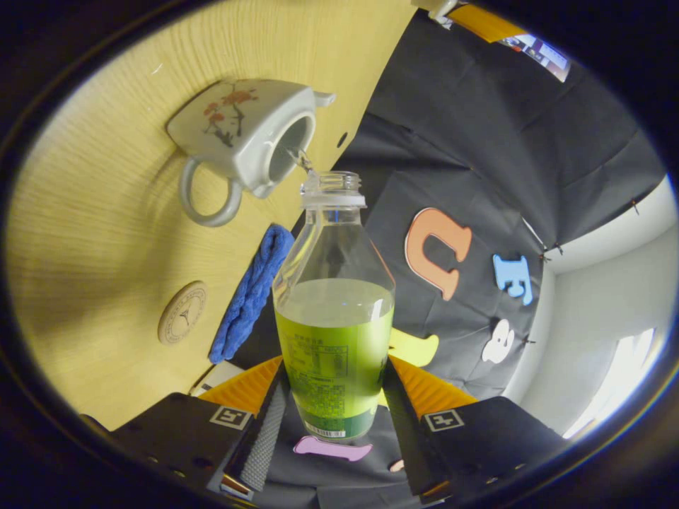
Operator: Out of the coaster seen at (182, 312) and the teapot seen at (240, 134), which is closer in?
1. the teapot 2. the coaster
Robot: 1.
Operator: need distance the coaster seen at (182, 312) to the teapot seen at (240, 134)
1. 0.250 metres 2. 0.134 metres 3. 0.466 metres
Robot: 1.
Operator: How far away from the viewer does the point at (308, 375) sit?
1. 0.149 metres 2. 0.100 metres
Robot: 2.
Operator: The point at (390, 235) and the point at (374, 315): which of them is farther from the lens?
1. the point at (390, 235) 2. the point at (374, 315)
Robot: 1.
